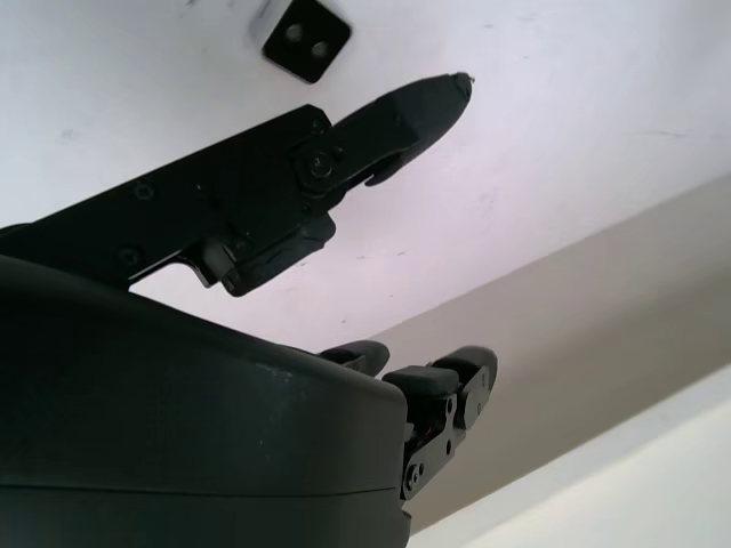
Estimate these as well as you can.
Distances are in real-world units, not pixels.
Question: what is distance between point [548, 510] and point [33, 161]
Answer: 812 millimeters

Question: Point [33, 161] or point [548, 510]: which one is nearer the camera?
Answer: point [33, 161]

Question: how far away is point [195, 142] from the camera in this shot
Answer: 298 millimeters

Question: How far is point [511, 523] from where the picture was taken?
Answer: 725 millimeters

